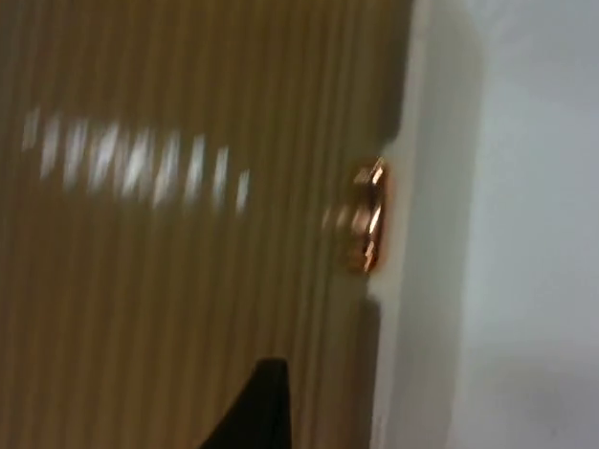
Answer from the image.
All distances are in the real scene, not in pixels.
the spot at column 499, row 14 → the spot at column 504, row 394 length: 227 millimetres
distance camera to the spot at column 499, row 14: 364 millimetres
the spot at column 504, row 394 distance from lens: 335 millimetres
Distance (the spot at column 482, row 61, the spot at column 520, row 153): 64 millimetres
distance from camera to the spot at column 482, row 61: 365 millimetres
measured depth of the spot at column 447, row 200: 353 millimetres
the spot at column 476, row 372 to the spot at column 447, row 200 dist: 103 millimetres
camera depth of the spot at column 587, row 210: 321 millimetres
